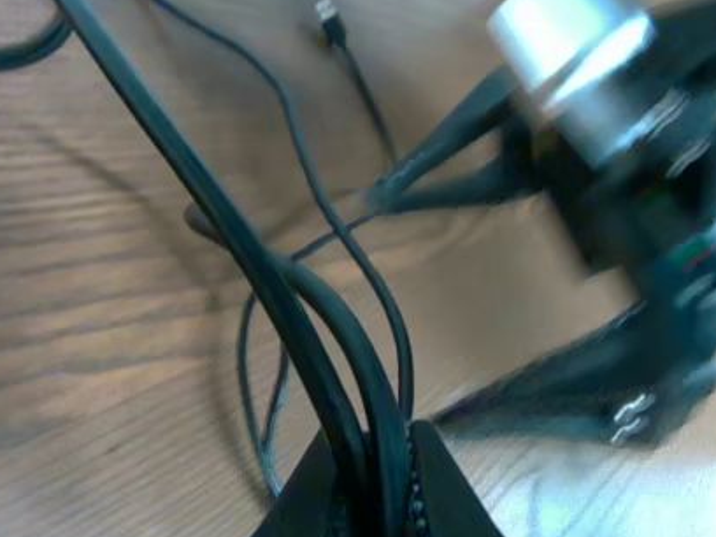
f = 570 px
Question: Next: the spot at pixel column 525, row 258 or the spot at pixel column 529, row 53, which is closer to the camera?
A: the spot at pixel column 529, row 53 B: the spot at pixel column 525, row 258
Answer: A: the spot at pixel column 529, row 53

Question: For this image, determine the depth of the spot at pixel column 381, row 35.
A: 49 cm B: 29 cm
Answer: A: 49 cm

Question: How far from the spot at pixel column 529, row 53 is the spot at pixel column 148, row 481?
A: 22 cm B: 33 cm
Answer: A: 22 cm

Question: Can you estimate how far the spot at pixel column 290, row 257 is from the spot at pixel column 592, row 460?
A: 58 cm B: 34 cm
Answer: B: 34 cm

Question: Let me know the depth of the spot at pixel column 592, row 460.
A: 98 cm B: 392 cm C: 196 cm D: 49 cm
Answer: D: 49 cm

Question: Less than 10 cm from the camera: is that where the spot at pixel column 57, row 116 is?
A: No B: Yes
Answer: A: No

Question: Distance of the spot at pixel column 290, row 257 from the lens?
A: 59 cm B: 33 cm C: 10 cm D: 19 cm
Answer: B: 33 cm

